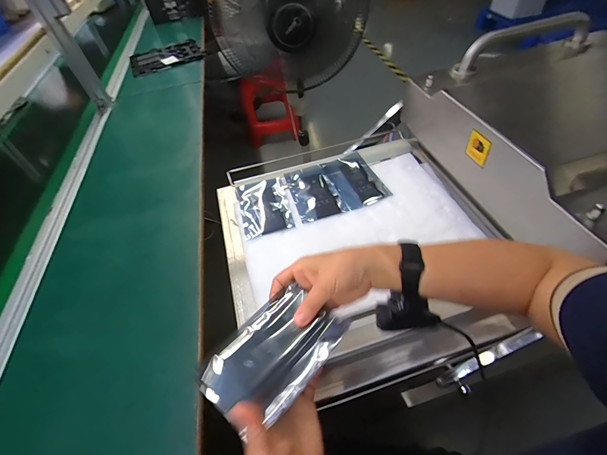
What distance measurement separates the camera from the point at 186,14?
149.9 cm

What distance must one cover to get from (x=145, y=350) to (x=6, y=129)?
947mm

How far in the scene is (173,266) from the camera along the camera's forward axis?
62.3 centimetres

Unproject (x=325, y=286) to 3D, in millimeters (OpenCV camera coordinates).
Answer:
(25, 66, 346)

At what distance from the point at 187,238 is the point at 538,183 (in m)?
0.610

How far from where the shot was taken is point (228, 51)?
1.644 metres

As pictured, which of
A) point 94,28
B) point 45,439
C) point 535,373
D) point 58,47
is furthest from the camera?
point 94,28

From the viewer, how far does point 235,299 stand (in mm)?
538

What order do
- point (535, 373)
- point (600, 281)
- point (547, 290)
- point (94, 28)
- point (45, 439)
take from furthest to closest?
1. point (94, 28)
2. point (535, 373)
3. point (45, 439)
4. point (547, 290)
5. point (600, 281)

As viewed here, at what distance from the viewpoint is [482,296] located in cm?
35.0

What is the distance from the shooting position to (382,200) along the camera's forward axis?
2.029 feet

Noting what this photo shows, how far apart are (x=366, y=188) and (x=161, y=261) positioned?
43.4cm

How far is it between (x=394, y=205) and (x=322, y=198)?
143 millimetres

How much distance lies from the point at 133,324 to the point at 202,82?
32.63 inches

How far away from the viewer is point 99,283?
1.876 feet

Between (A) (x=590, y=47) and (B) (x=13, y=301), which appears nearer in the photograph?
(B) (x=13, y=301)

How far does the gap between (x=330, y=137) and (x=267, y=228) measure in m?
0.967

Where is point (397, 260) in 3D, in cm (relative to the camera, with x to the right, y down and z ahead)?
(10.9, 3.8, 35.9)

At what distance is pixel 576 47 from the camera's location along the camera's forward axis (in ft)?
2.104

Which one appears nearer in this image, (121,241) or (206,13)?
(121,241)

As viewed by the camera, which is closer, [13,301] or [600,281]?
[600,281]

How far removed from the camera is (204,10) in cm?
148.7

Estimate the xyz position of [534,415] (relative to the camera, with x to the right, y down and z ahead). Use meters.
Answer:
(0.364, 0.296, 0.475)
